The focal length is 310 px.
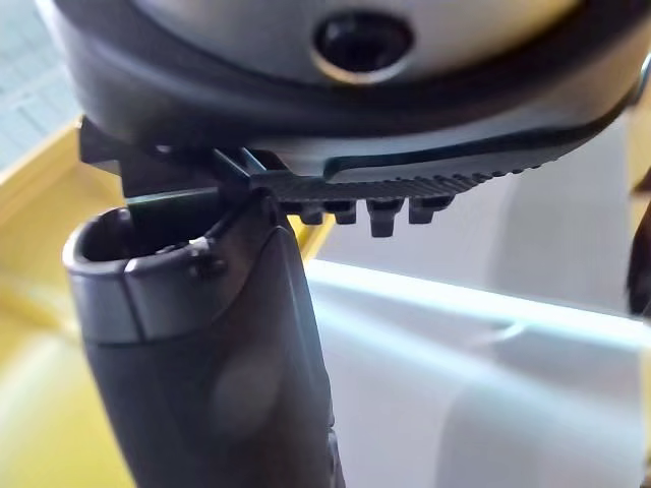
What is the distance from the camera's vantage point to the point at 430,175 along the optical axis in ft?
0.23

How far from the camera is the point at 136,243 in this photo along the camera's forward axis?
6.5 centimetres

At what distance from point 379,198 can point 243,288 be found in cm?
4.8

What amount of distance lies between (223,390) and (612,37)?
0.281 feet

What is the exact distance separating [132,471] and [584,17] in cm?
11.3

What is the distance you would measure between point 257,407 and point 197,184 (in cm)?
4.7

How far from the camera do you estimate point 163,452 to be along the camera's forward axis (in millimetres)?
61

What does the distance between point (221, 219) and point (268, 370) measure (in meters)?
0.03

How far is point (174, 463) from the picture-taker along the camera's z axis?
0.06 meters

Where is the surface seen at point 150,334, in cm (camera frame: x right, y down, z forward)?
(-3.1, 1.5, 5.3)

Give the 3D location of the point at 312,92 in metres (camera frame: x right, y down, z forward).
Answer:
(-0.003, -0.026, 0.050)

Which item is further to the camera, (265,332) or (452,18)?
(265,332)

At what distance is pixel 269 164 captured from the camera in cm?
6.9

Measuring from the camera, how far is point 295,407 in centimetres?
7.3

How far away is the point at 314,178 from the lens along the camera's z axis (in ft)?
0.24

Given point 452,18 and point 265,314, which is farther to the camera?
point 265,314

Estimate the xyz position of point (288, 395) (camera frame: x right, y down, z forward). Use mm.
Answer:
(-10, 34, 71)

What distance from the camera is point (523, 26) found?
0.04 metres

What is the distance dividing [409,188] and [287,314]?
0.04m

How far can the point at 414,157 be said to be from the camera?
0.06m
